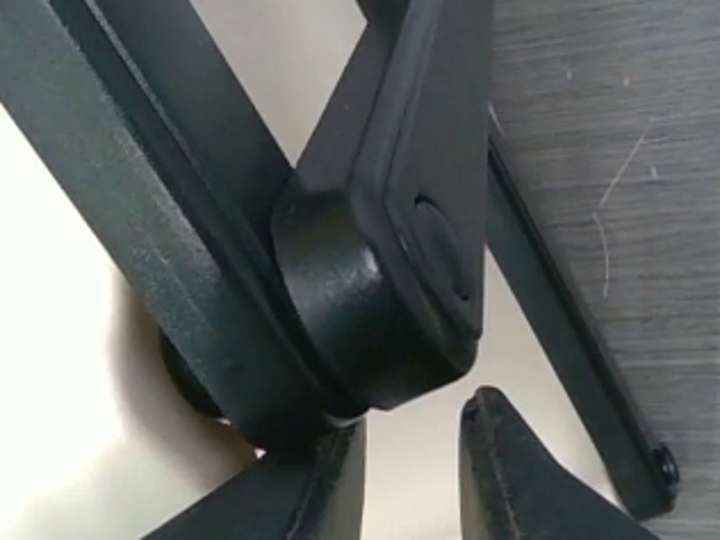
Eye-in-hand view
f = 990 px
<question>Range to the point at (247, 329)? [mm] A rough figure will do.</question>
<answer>105 millimetres</answer>
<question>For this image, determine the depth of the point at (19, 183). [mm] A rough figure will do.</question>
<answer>122 millimetres</answer>
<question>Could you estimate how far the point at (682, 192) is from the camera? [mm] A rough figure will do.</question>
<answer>313 millimetres</answer>
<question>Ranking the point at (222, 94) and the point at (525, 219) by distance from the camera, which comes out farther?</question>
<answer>The point at (525, 219)</answer>
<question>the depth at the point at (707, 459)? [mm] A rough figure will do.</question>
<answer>288 millimetres</answer>
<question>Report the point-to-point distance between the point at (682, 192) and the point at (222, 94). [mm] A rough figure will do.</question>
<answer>237 millimetres</answer>
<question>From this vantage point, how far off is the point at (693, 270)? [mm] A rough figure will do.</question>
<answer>305 millimetres</answer>
